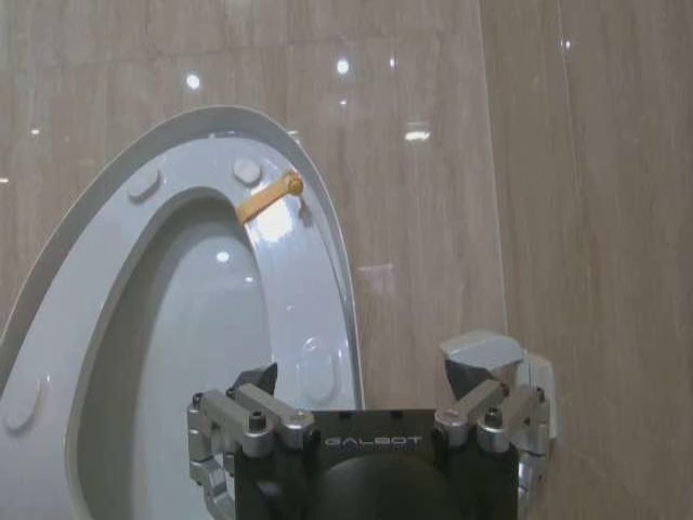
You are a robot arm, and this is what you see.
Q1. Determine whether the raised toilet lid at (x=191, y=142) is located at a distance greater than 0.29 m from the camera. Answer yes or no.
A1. Yes

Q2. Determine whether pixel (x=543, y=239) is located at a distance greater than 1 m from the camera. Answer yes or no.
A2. No

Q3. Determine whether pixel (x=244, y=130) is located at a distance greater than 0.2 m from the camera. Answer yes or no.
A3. Yes

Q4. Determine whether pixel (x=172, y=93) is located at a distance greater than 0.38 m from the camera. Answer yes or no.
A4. Yes

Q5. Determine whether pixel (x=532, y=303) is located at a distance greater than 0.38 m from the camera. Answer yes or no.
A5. Yes

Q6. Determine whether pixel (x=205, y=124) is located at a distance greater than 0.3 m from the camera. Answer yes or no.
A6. Yes

